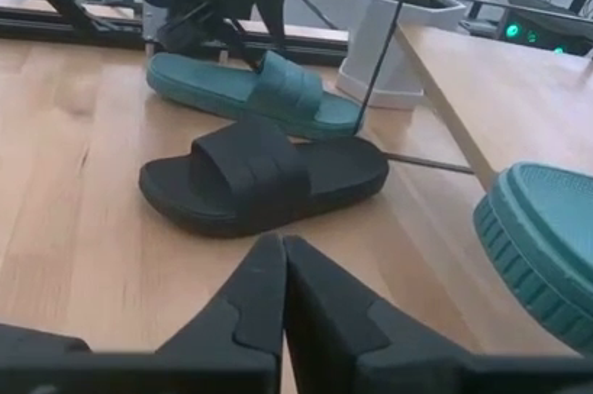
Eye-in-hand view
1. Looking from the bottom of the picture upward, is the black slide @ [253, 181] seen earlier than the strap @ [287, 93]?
Yes.
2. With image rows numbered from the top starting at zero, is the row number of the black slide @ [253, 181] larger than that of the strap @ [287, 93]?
Yes.
